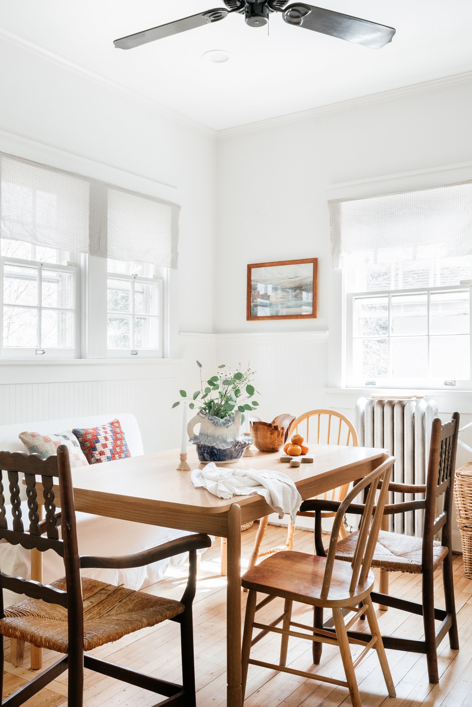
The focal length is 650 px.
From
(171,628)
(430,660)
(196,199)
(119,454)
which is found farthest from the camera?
(196,199)

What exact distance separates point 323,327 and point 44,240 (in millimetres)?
2029

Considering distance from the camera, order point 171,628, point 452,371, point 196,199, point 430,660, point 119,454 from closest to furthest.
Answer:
point 430,660, point 171,628, point 119,454, point 452,371, point 196,199

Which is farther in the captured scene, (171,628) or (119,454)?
(119,454)

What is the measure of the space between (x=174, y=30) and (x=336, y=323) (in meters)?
2.39

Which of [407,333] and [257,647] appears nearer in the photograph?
[257,647]

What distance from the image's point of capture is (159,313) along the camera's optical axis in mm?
4709

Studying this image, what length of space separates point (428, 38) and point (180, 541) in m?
3.12

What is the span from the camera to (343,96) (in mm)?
4528

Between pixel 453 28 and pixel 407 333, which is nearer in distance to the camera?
pixel 453 28

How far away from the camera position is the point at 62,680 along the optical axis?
235 cm

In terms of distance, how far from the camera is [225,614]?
3.07 m

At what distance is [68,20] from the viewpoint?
11.4 ft

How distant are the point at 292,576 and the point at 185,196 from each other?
3.39 metres

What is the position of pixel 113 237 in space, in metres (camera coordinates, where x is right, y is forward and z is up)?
(-0.78, 4.20, 0.74)

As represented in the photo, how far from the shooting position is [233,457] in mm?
2597

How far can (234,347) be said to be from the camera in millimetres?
5100

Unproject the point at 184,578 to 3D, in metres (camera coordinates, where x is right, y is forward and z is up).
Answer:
(-0.29, 3.55, -1.25)

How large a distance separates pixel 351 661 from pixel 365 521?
0.46 meters

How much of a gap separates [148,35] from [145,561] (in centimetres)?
211

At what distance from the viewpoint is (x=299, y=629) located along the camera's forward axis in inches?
112

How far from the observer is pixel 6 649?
2673 mm

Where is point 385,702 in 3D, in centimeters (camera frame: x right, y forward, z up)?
(53, 226, -123)
